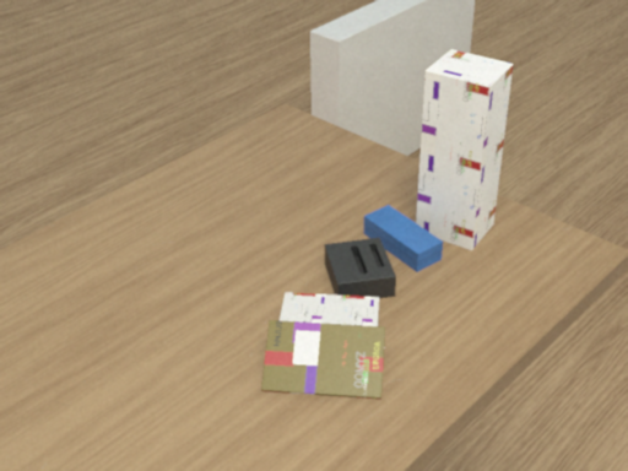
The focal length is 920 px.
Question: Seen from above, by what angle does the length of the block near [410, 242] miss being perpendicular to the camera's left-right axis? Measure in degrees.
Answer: 36

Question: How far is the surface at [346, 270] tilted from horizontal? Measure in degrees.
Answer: 0

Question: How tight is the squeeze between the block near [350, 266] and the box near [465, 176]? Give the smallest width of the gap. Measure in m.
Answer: 0.07

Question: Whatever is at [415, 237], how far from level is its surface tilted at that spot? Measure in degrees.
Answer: 0

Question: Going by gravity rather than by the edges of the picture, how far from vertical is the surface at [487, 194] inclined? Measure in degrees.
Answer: 0

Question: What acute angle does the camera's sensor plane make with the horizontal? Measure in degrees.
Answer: 54

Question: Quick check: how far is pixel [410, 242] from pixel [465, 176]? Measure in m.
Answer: 0.09

